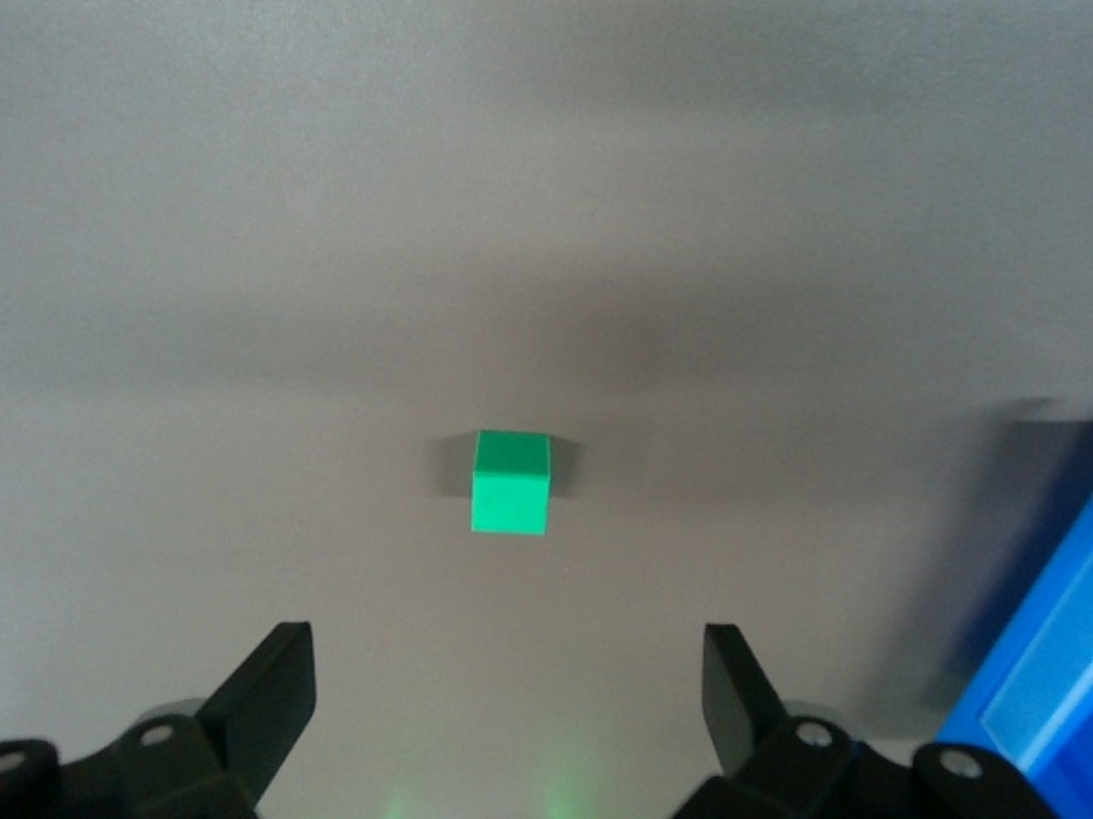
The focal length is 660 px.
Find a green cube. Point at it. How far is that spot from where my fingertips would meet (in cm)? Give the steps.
Where the fingertips would meet: pixel (510, 666), depth ≈ 16.4 cm
Green cube: pixel (509, 487), depth ≈ 28.6 cm
Ahead = object depth - fingertip depth = 28.6 - 16.4 = 12.2 cm
Right of the fingertips ≈ -0.8 cm
Down from the fingertips ≈ -3.2 cm
Distance = √(ahead² + right² + down²) = √(12.2² + (-0.8)² + (-3.2)²) = 12.6 cm
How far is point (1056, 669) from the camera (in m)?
0.32
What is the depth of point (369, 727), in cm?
43.7
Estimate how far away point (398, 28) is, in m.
0.22
